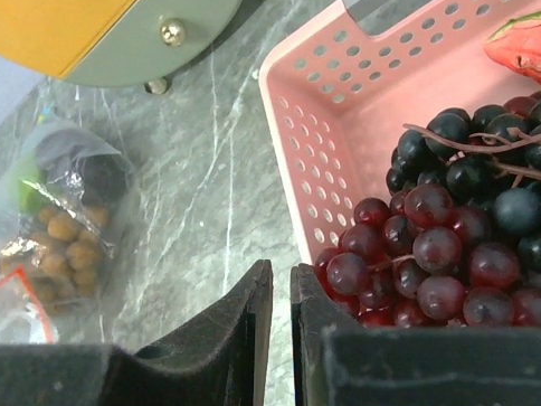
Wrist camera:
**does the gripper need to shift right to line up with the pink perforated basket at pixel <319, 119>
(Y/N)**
Y.

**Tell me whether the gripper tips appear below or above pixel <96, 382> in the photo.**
Above.

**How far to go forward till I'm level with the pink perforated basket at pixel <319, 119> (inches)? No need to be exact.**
Approximately 6 in.

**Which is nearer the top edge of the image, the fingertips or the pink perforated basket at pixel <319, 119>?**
The pink perforated basket at pixel <319, 119>.

